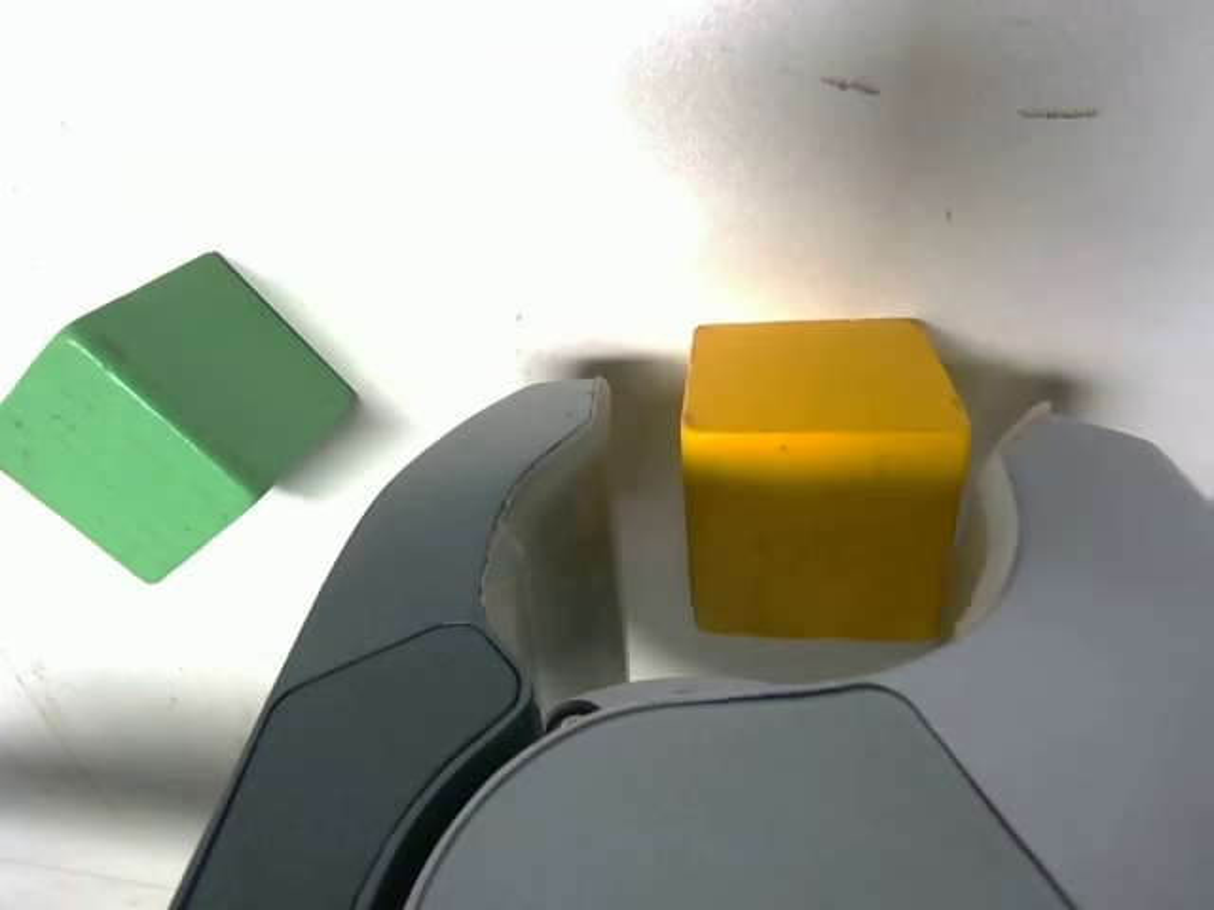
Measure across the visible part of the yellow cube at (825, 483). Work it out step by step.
Real size ≈ 5.4 cm
Edges: (825, 321), (825, 637)
Apparent size = 637 - 321 = 316 px
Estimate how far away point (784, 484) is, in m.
0.105
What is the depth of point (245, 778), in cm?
6.4
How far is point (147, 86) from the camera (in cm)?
13.2
